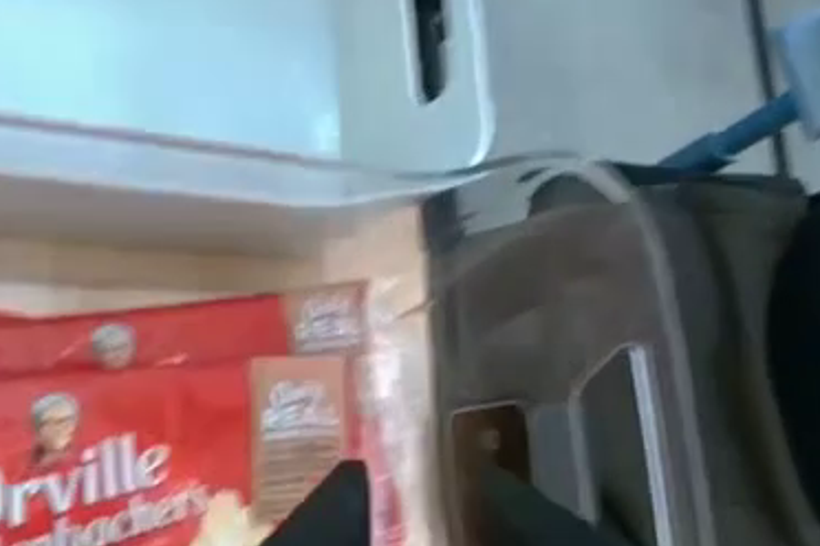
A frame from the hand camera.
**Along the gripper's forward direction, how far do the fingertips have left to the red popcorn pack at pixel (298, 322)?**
4.3 in.

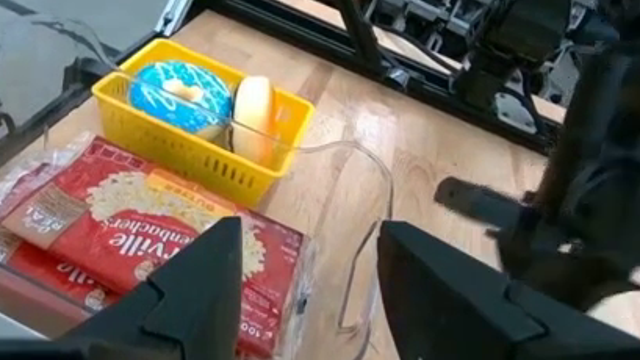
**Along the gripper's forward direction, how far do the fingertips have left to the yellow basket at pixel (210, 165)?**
9.5 in.

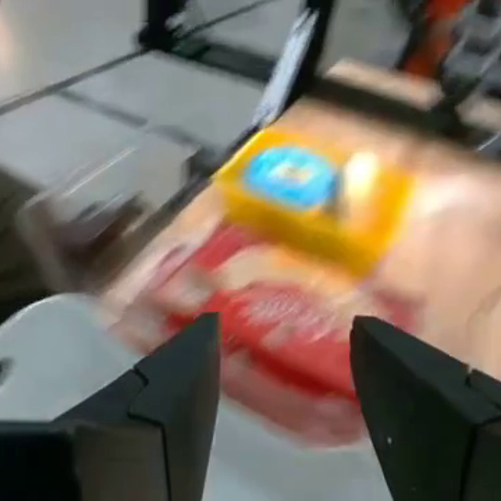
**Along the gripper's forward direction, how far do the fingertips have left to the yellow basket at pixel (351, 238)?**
9.0 in.

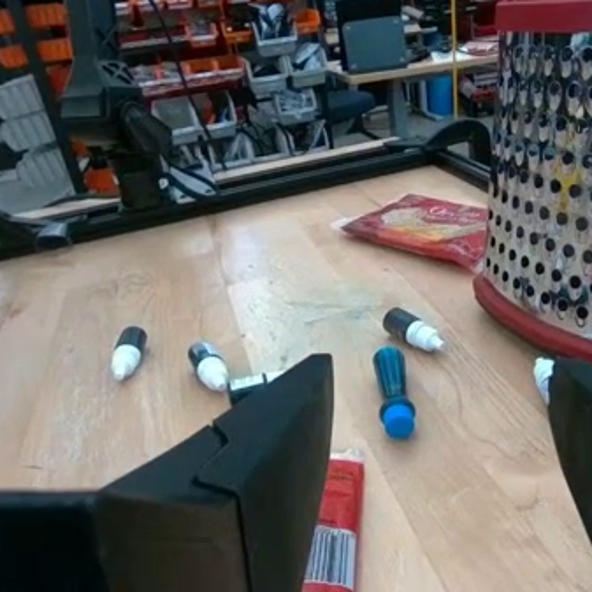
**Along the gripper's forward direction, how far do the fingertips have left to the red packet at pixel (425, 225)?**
16.7 in.

